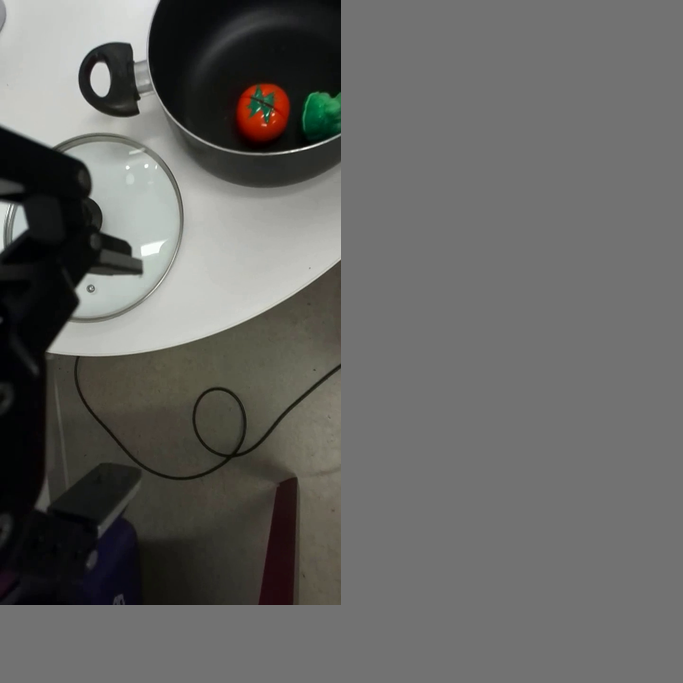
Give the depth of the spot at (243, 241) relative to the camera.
around 40.4 cm
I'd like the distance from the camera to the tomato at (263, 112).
around 36.4 cm
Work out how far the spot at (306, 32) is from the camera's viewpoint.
around 39.8 cm
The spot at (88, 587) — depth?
around 85.7 cm
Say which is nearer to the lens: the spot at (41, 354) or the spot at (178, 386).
the spot at (41, 354)
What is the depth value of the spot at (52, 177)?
around 9.4 cm
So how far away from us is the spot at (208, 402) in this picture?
around 115.6 cm
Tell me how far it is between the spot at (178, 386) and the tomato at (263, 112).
around 96.2 cm
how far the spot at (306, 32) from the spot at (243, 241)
around 24.9 cm
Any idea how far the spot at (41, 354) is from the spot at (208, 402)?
around 112.9 cm
